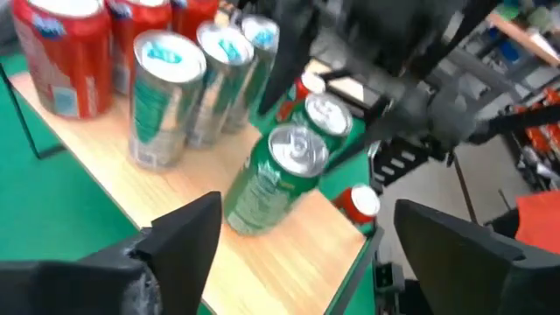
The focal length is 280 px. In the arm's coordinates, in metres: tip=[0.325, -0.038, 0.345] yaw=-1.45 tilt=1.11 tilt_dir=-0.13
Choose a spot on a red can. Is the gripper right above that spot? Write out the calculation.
Red can: at (63, 26)
Going straight down, the gripper lands at: (193, 313)
Error right in the picture ≈ -0.157 m
Error up in the picture ≈ 0.157 m
Picture right, in the arm's axes = (cos(yaw), sin(yaw)) = (cos(-1.45), sin(-1.45)) = (0.121, -0.993)
Picture up, in the arm's axes = (-sin(yaw), cos(yaw)) = (0.993, 0.121)
Move = error right × picture right + error up × picture up = -0.157 × (0.121, -0.993) + 0.157 × (0.993, 0.121) = (0.137, 0.175) m
New position = tip + move = (0.325, -0.038) + (0.137, 0.175) = (0.462, 0.137) m
Distance to move = √(0.137² + 0.175²) = 0.222 m
Lined up (within 0.02 m)? 0.222 ≥ 0.02, so no
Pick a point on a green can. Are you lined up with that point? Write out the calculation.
Green can: at (283, 169)
Going straight down, the gripper lands at: (193, 313)
Error right in the picture ≈ 0.025 m
Error up in the picture ≈ 0.081 m
Picture right, in the arm's axes = (cos(yaw), sin(yaw)) = (cos(-1.45), sin(-1.45)) = (0.121, -0.993)
Picture up, in the arm's axes = (-sin(yaw), cos(yaw)) = (0.993, 0.121)
Move = error right × picture right + error up × picture up = 0.025 × (0.121, -0.993) + 0.081 × (0.993, 0.121) = (0.083, -0.015) m
New position = tip + move = (0.325, -0.038) + (0.083, -0.015) = (0.408, -0.053) m
Distance to move = √(0.083² + (-0.015)²) = 0.084 m
Lined up (within 0.02 m)? 0.084 ≥ 0.02, so no
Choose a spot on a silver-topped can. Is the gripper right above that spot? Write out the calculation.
Silver-topped can: at (170, 57)
Going straight down, the gripper lands at: (193, 313)
Error right in the picture ≈ -0.079 m
Error up in the picture ≈ 0.141 m
Picture right, in the arm's axes = (cos(yaw), sin(yaw)) = (cos(-1.45), sin(-1.45)) = (0.121, -0.993)
Picture up, in the arm's axes = (-sin(yaw), cos(yaw)) = (0.993, 0.121)
Move = error right × picture right + error up × picture up = -0.079 × (0.121, -0.993) + 0.141 × (0.993, 0.121) = (0.130, 0.096) m
New position = tip + move = (0.325, -0.038) + (0.130, 0.096) = (0.455, 0.058) m
Distance to move = √(0.130² + 0.096²) = 0.162 m
Lined up (within 0.02 m)? 0.162 ≥ 0.02, so no
